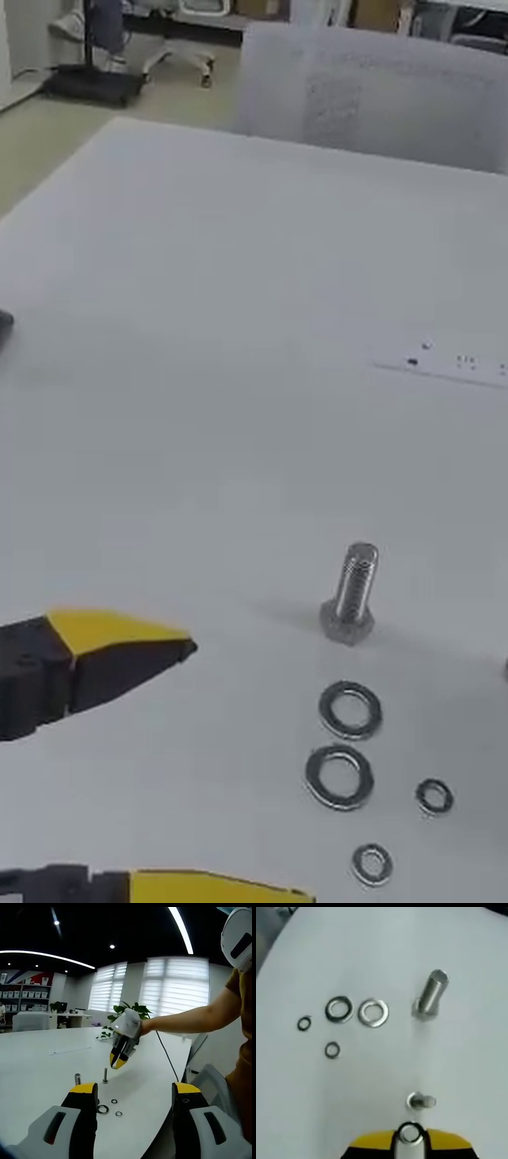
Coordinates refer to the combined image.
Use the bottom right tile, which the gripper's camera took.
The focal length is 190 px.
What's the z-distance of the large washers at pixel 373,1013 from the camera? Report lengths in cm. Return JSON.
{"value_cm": 20.8}
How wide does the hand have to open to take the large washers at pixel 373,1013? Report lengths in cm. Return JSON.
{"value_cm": 3.5}
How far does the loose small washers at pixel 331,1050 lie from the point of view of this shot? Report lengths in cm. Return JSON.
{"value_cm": 19.0}
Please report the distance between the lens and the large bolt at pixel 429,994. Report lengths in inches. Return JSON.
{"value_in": 6.9}
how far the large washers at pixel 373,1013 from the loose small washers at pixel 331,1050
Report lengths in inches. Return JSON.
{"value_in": 2.5}
